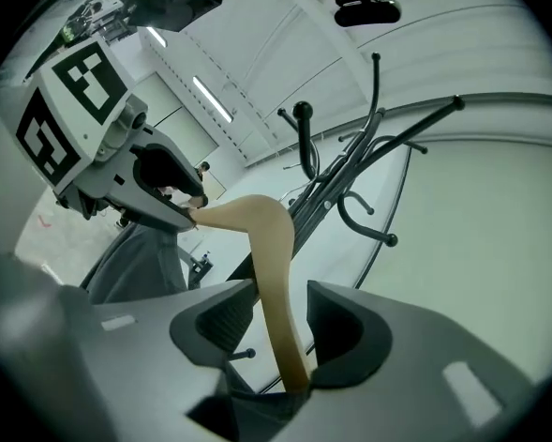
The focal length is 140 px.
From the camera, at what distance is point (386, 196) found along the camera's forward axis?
590mm

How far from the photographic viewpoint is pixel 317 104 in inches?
54.11

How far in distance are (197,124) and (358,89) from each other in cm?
400.1

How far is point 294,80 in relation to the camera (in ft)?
4.111

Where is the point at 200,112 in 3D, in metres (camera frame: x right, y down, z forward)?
(-2.097, -2.897, 2.962)

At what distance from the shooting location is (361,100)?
999 millimetres

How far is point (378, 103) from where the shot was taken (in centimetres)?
80.3

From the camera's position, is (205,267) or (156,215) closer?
(156,215)

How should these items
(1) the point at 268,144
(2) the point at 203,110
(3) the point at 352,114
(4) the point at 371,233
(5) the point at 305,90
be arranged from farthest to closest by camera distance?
(2) the point at 203,110, (1) the point at 268,144, (5) the point at 305,90, (3) the point at 352,114, (4) the point at 371,233

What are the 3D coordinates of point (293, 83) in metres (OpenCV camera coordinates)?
(0.206, -1.701, 1.307)

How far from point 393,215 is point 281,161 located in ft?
6.118

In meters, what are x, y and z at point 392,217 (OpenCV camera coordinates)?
(0.568, -0.011, 0.572)

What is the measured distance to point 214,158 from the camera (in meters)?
3.569

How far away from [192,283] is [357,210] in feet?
3.594

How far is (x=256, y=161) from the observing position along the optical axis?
3459 mm

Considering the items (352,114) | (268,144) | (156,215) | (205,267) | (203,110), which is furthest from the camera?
(203,110)

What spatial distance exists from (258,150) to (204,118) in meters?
1.874

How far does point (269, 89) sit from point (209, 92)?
154.6cm

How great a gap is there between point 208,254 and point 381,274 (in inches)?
46.62

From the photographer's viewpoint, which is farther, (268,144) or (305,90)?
(268,144)

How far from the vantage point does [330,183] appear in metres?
0.195

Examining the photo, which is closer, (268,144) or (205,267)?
(205,267)

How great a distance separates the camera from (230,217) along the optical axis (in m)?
0.151
